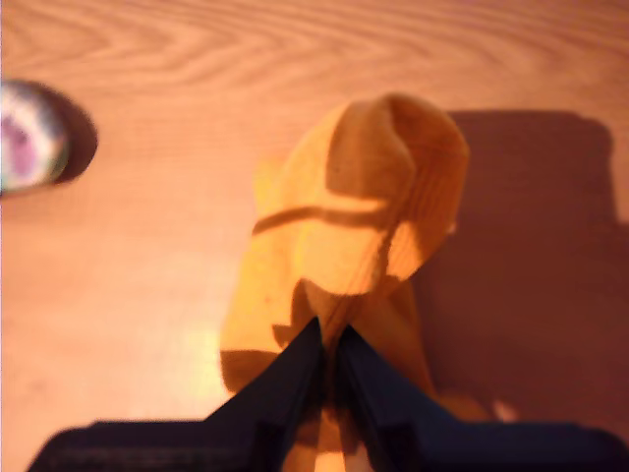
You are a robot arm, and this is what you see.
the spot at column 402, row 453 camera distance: 6.1 cm.
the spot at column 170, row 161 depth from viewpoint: 23.3 cm.
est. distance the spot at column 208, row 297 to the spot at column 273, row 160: 7.7 cm.
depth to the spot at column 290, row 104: 23.2 cm.
